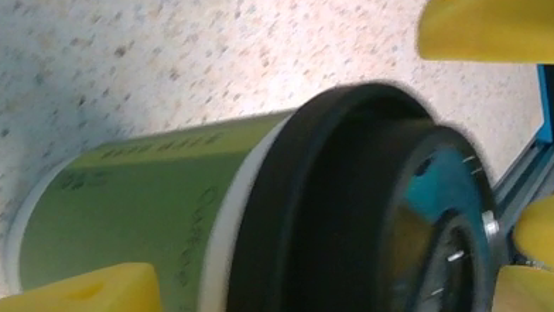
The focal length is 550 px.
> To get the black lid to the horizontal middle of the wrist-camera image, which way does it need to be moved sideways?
left
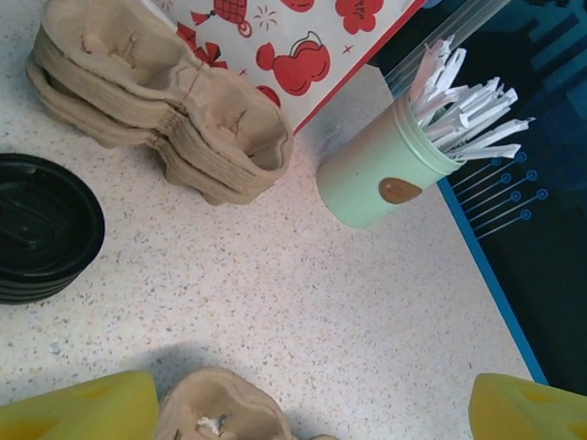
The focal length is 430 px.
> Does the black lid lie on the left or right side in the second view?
left
